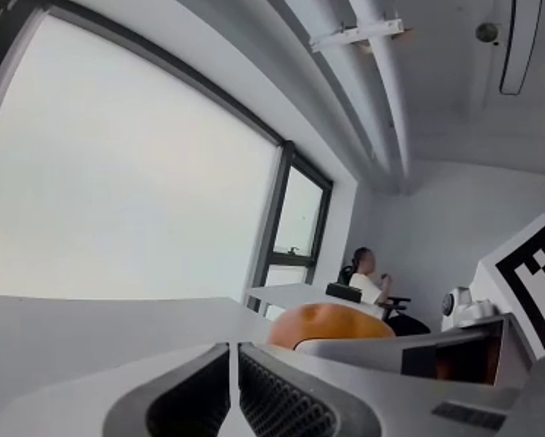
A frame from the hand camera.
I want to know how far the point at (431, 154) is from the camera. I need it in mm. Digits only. 2638
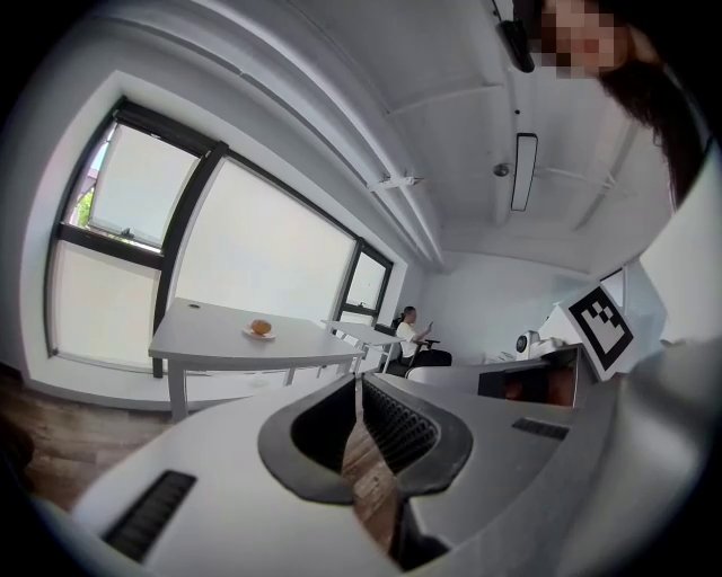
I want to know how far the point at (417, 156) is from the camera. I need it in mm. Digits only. 2045
